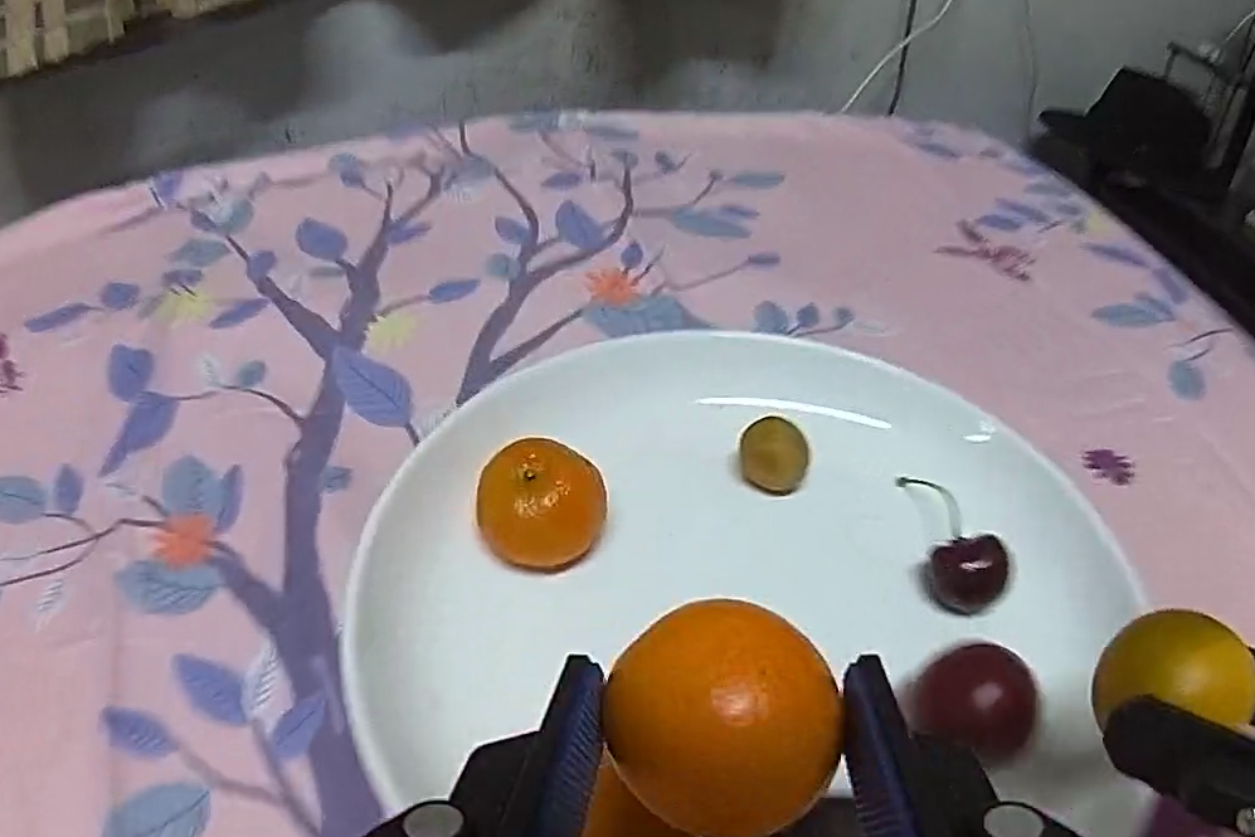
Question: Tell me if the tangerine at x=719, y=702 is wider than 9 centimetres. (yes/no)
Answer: no

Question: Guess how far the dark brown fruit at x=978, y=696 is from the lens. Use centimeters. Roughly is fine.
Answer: 20 centimetres

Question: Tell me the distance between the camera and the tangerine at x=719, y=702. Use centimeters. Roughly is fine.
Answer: 11 centimetres

